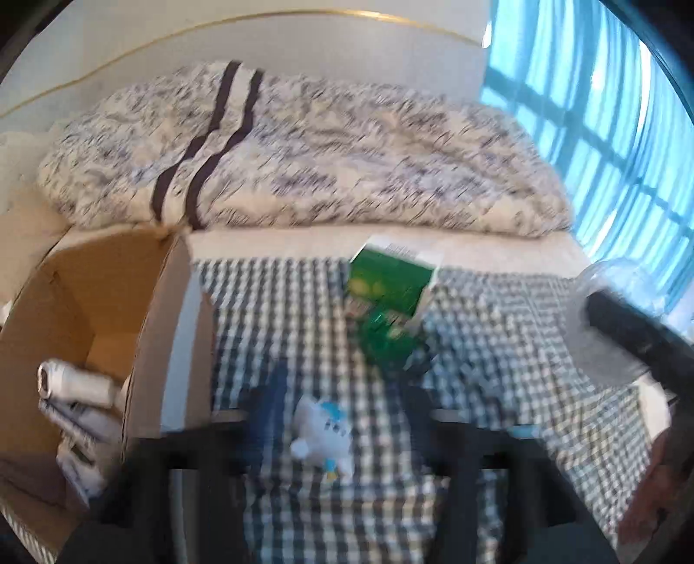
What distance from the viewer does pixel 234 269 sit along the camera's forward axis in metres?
0.38

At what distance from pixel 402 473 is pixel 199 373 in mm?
203

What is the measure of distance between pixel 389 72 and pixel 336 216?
3.030ft

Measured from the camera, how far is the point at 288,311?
33.1 centimetres

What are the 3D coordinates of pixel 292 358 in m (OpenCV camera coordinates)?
(-0.049, 0.067, 0.288)

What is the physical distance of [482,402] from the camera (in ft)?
0.83

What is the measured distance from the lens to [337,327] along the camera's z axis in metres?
0.32

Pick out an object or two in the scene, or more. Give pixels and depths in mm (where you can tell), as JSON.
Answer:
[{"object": "open cardboard box", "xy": [87, 326]}, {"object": "green box", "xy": [391, 282], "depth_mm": 271}, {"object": "white plush toy", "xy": [321, 434]}, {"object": "checked cloth", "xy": [282, 326], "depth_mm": 317}, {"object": "green packet", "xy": [391, 339], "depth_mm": 252}]

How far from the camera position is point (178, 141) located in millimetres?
532

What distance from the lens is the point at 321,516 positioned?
0.18 m

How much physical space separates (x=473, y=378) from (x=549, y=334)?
0.597ft

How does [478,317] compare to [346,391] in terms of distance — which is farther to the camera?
[478,317]

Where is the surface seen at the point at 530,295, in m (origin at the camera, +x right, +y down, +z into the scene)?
(0.330, -0.003, 0.370)

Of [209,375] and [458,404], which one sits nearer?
[209,375]

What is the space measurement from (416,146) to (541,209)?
348 mm

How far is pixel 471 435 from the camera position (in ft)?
0.21

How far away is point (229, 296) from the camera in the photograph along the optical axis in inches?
13.50

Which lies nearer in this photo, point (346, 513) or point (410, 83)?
point (346, 513)
